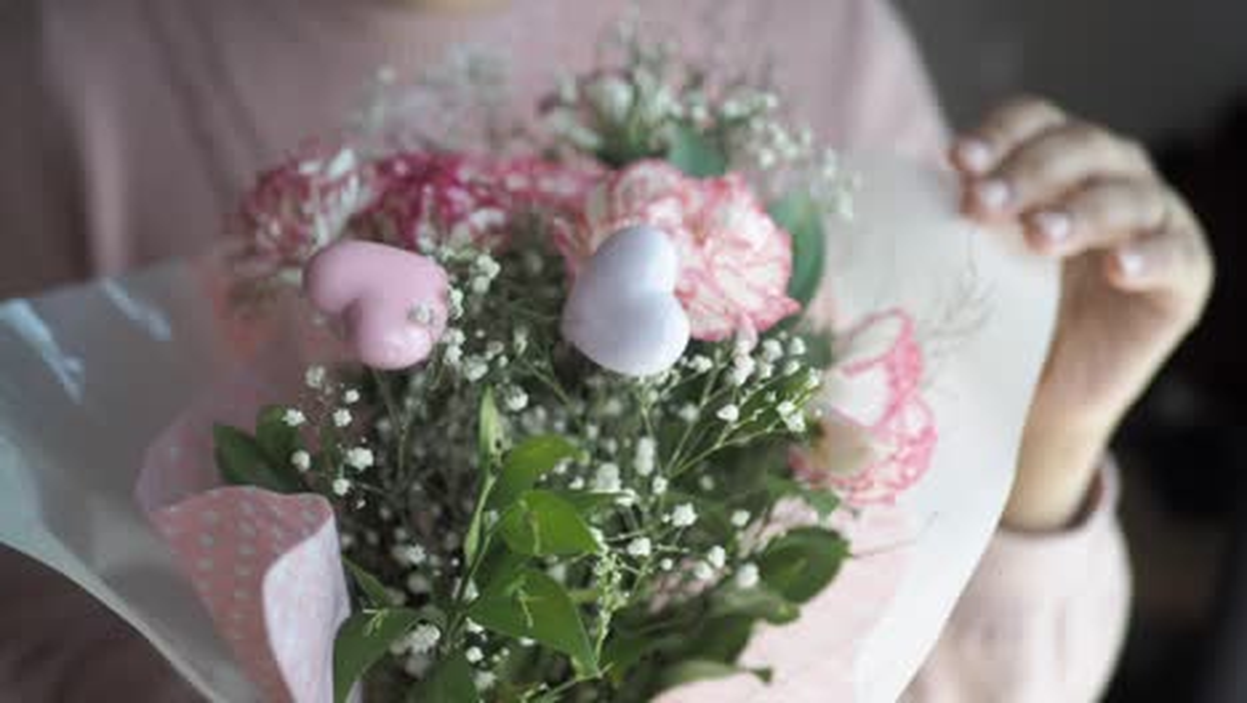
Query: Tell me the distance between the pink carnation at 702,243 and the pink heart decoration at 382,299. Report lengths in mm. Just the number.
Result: 91
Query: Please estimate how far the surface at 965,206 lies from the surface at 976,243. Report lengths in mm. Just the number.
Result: 22
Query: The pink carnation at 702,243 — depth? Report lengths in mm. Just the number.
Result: 541
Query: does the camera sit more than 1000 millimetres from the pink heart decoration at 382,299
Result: no
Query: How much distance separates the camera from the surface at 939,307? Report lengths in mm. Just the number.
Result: 652
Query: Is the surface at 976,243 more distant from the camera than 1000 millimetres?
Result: no
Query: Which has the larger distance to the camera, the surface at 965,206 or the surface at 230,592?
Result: surface at 965,206
